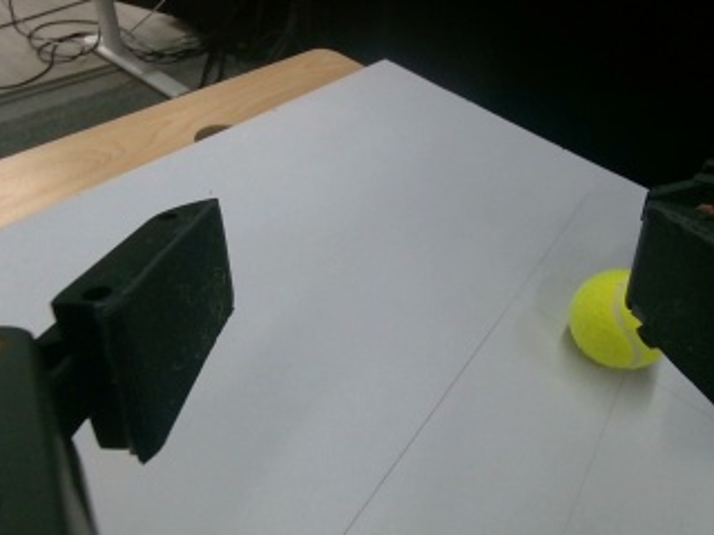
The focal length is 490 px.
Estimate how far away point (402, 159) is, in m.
0.469
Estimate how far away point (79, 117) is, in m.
1.493
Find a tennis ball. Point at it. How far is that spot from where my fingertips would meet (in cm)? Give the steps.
Where the fingertips would meet: pixel (420, 246), depth ≈ 10.8 cm
Tennis ball: pixel (605, 324), depth ≈ 30.4 cm
Forward = object depth - fingertip depth = 30.4 - 10.8 = 19.6 cm
Right of the fingertips ≈ 12.5 cm
Down from the fingertips ≈ 4.0 cm
Distance = √(forward² + right² + down²) = √(19.6² + 12.5² + 4.0²) = 23.6 cm
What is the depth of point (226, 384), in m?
0.276
